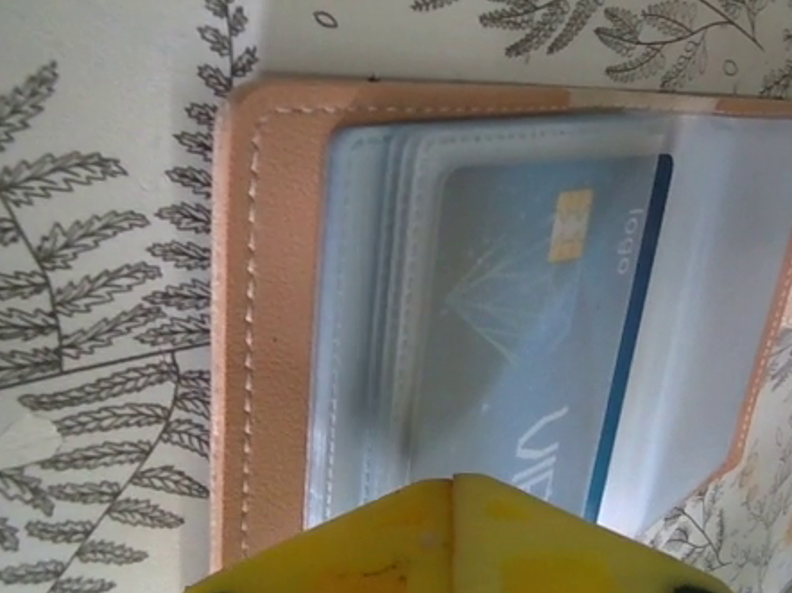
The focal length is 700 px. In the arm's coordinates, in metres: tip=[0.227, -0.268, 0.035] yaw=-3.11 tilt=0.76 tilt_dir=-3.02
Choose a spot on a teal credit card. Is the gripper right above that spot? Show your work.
Teal credit card: pixel (536, 282)
Going straight down, the gripper lands at: (405, 476)
Error right in the image ≈ 0.026 m
Error up in the image ≈ 0.023 m
Image right, in the arm's axes = (cos(yaw), sin(yaw)) = (cos(-3.11), sin(-3.11)) = (-1.000, -0.032)
Image up, in the arm's axes = (-sin(yaw), cos(yaw)) = (0.032, -1.000)
Move = error right * image right + error up * image up = 0.026 * (-1.000, -0.032) + 0.023 * (0.032, -1.000) = (-0.025, -0.024) m
Target = tip + move = (0.227, -0.268) + (-0.025, -0.024) = (0.202, -0.292) m
Length of the move = sqrt((-0.025)^2 + (-0.024)^2) = 0.035 m
Lined up (within 0.02 m)? 0.035 >= 0.02, so no
